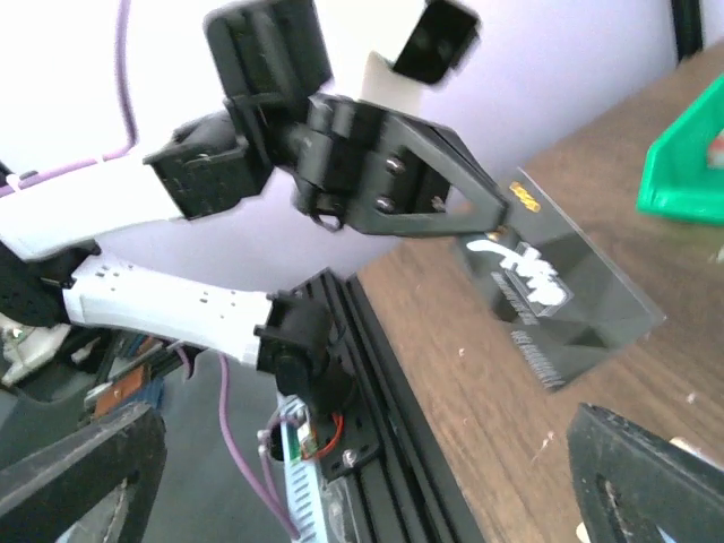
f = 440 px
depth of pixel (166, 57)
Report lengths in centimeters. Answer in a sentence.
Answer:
That's 59.5 centimetres.
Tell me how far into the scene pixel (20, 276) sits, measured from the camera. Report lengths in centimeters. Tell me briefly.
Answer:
Around 39.6 centimetres.
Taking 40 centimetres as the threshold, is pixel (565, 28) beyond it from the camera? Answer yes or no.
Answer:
Yes.
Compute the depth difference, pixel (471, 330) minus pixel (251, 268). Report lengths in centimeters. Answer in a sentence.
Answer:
My estimate is -26.2 centimetres.
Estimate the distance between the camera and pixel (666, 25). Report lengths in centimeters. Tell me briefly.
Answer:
73.6 centimetres.
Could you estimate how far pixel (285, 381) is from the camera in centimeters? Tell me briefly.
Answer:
46.9 centimetres.
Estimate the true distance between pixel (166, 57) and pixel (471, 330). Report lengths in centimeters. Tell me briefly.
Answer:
About 53.9 centimetres.
